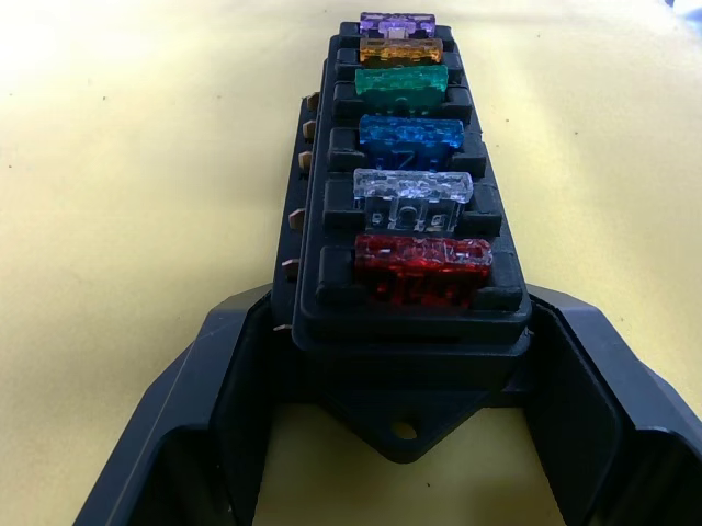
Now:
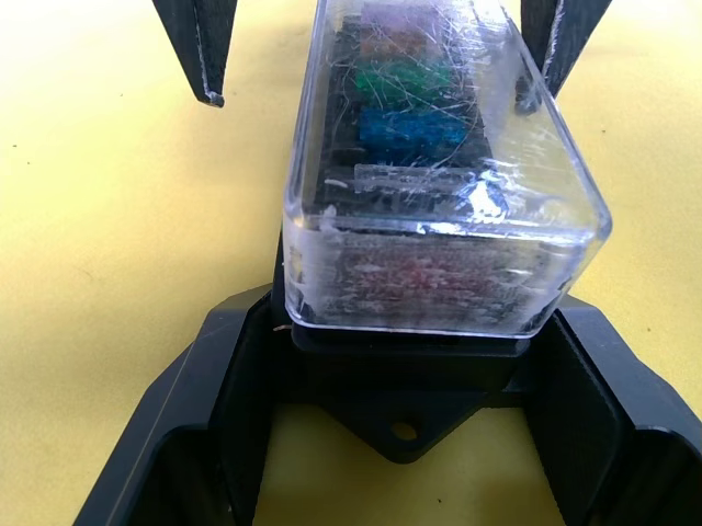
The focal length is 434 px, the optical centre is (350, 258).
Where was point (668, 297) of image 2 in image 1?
[638, 289]
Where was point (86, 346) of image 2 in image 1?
[76, 346]
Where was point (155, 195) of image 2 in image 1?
[141, 197]
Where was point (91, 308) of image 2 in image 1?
[80, 309]
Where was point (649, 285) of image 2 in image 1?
[621, 278]
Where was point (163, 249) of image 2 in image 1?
[152, 249]
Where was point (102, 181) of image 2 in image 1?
[87, 183]
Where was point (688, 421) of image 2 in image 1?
on the gripper
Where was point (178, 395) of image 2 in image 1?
on the gripper
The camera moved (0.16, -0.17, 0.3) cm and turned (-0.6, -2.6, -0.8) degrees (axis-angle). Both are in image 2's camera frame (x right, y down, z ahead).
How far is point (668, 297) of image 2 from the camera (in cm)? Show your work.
Same point in image 1: (638, 289)
Lens distortion: small
With the camera's turn undone = (638, 289) rotated by (0.6, 2.6, 0.8) degrees = (667, 290)
Parallax in y = 290 - 297 = -7 px, too small to triangulate
Depth by eye: about 10.1 cm
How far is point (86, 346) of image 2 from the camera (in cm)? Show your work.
Same point in image 1: (76, 346)
Lens distortion: small
With the camera's turn undone = (76, 346) rotated by (0.6, 2.6, 0.8) degrees = (102, 335)
Parallax in x = 102 - 86 = 16 px
Pixels from centre = 102 - 350 = -248 px
Depth = (focal length * move right - pixels from centre * move ahead) / parallax = (434 * 0.16 - (-248) * 0.3) / 16 = (69.44 - (-74.4)) / 16 = 143.84 / 16 = 9.0 cm
